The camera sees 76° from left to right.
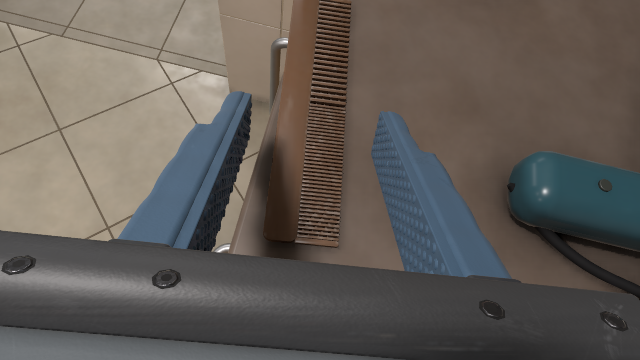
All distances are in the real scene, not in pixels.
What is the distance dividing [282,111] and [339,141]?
0.038m

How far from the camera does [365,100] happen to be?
25.9 cm

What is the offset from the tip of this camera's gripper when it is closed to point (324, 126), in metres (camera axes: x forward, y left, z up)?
(0.037, -0.006, 0.004)

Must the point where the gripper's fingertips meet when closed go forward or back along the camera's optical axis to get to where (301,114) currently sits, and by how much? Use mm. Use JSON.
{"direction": "forward", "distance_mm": 38}

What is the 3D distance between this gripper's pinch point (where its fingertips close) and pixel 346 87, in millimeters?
62

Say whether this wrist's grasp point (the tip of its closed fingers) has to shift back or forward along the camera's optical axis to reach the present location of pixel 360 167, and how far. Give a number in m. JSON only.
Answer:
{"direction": "forward", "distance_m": 0.033}

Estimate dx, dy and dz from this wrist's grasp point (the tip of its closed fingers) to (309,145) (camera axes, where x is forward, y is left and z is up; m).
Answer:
(0.033, 0.003, -0.008)

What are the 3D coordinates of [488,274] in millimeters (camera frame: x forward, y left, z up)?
(102, -41, -23)

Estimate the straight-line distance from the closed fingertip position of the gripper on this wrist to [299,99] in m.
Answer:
0.048

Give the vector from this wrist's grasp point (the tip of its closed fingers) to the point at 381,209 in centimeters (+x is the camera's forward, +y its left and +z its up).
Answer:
(2.4, -3.7, -4.4)

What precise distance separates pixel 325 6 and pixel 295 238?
164 mm

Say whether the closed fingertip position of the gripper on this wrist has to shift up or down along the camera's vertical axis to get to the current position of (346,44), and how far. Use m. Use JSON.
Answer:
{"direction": "up", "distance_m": 0.061}

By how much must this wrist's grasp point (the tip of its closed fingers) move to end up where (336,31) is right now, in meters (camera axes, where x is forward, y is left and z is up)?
(0.070, -0.014, 0.072)

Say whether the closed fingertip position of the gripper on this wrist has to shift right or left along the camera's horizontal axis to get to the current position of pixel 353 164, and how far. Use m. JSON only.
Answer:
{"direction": "right", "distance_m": 0.023}

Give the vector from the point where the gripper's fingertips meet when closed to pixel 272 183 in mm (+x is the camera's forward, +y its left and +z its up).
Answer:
(18, 23, -29)

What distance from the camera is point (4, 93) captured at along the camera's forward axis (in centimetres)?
118.6

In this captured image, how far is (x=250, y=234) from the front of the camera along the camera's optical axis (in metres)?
0.216

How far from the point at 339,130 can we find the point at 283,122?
1.31 inches

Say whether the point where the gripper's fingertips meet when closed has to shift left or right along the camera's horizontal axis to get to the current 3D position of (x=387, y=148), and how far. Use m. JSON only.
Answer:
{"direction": "right", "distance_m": 0.032}

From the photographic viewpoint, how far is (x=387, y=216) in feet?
0.753
